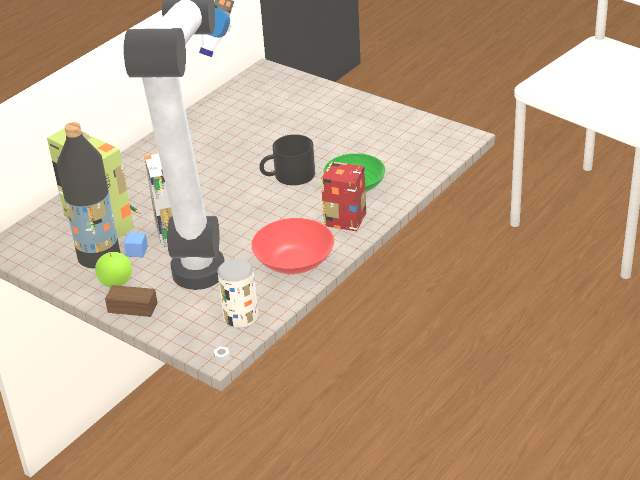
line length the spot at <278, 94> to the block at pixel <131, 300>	0.85 meters
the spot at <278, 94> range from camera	3.00 meters
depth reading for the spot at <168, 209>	2.48 meters
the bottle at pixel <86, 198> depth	2.39 meters
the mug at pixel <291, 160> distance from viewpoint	2.65 meters
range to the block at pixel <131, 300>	2.35 meters
